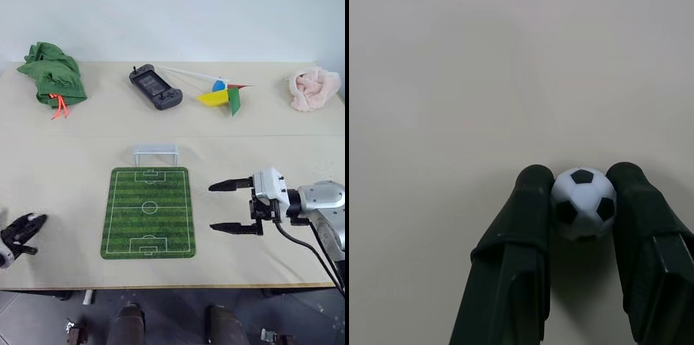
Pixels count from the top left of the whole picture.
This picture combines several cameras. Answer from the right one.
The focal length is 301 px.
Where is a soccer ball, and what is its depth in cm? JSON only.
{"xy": [583, 204], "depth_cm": 7.7}
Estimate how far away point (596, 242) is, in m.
0.095
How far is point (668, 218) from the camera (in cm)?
6.6
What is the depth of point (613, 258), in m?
0.092
